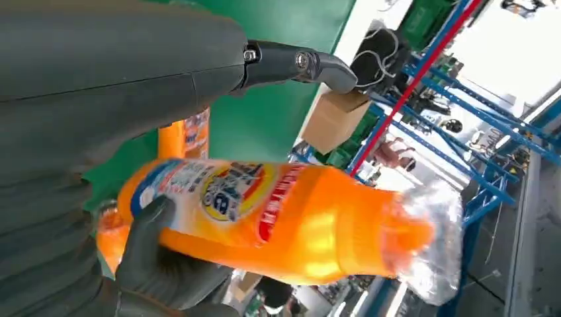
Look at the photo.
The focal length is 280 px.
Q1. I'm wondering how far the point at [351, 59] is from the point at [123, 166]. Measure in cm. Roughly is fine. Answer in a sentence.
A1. distance from the point at [123, 166] to the point at [351, 59] is roughly 78 centimeters

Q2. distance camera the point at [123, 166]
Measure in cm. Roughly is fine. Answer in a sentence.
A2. Looking through the camera, the point at [123, 166] is about 48 centimeters away.

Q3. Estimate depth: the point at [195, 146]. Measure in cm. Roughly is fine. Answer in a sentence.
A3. The range from the camera to the point at [195, 146] is 47 centimeters.

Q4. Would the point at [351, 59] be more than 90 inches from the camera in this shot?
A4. no

